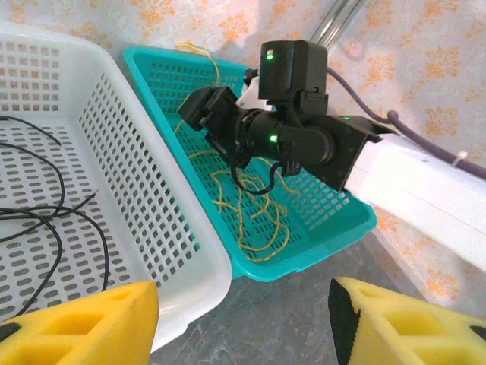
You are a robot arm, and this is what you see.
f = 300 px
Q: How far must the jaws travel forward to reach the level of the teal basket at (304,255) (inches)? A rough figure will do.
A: Close to 7 in.
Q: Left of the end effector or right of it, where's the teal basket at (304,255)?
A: Right, that's it.
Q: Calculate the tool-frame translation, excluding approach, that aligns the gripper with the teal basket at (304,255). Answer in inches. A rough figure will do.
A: It's 2 in to the right and 5 in down in the gripper's frame.
